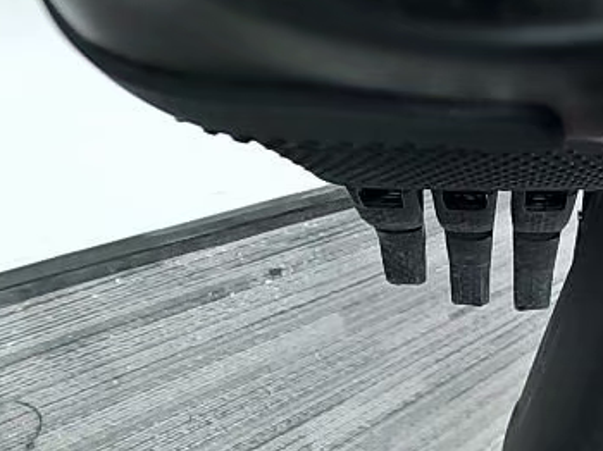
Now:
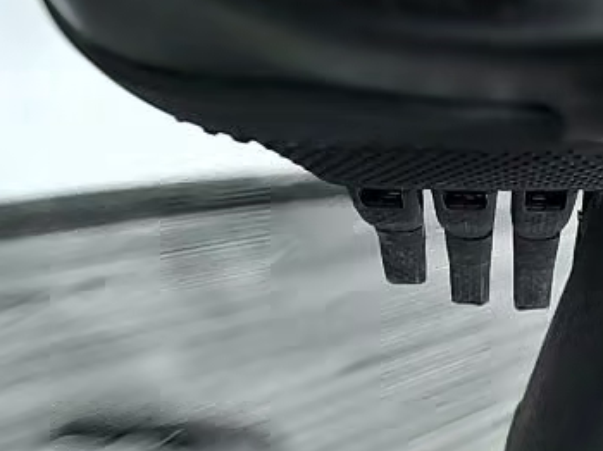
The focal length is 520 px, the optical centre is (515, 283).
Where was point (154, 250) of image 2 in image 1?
[295, 242]
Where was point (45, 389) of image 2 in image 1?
[238, 354]
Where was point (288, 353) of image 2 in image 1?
[398, 313]
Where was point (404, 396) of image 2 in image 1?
[484, 341]
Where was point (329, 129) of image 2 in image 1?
on the gripper
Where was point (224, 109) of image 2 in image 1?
on the gripper
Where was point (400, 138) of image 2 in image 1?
on the gripper
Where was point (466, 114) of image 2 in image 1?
on the gripper
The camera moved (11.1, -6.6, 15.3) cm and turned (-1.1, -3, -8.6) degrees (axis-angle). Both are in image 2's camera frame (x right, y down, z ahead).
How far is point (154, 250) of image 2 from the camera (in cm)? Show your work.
In image 1: (295, 242)
Lens distortion: small
Without the rotation = (295, 242) rotated by (1.1, 3, 8.6) degrees = (335, 203)
Shift in x = 335 − 154 = 181 px
Pixels from centre = 335 − 515 = -180 px
Depth = (focal length × move right − pixels from centre × move ahead) / shift = (520 × 11.1 − (-180) × 15.3) / 181 = (5772 − (-2754)) / 181 = 8526 / 181 = 47.1 cm
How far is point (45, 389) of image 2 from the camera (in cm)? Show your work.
In image 1: (238, 354)
Lens distortion: small
Without the rotation = (238, 354) rotated by (1.1, 3, 8.6) degrees = (266, 303)
Shift in x = 266 − 45 = 221 px
Pixels from centre = 266 − 515 = -249 px
Depth = (focal length × move right − pixels from centre × move ahead) / shift = (520 × 11.1 − (-249) × 15.3) / 221 = (5772 − (-3809.7)) / 221 = 9581.7 / 221 = 43.4 cm
